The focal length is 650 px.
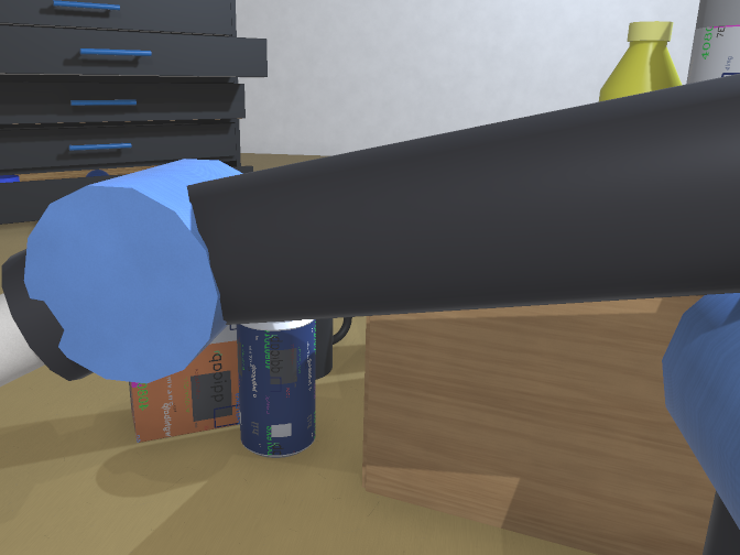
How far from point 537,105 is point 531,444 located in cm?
229.5

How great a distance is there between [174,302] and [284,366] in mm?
238

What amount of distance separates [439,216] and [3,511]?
422 millimetres

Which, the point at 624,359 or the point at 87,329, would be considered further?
the point at 624,359

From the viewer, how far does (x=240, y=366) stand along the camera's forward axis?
20.96 inches

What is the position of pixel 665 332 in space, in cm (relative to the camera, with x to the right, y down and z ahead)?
(17.5, 3.2, 39.3)

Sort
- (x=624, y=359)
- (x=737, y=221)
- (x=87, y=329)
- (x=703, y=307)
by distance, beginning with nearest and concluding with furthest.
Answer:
(x=737, y=221)
(x=703, y=307)
(x=87, y=329)
(x=624, y=359)

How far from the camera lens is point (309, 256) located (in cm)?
25.9

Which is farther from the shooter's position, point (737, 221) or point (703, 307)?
point (703, 307)

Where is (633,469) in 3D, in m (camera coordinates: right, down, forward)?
(0.169, 0.123, 0.422)

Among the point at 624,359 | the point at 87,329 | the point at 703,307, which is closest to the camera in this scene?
the point at 703,307

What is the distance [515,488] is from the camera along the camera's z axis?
1.499 feet

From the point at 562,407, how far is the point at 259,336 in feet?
0.759

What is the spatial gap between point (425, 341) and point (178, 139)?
50.72 inches

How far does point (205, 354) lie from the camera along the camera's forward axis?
0.562 metres

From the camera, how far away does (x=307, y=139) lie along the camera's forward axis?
2.695m

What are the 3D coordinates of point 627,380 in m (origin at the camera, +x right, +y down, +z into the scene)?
(0.159, 0.064, 0.409)

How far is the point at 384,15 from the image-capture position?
251.6 cm

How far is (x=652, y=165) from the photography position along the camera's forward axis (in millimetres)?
203

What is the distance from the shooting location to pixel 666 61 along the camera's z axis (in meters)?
0.485

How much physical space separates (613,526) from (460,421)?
12.0 cm

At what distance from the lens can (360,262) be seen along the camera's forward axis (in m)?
0.251
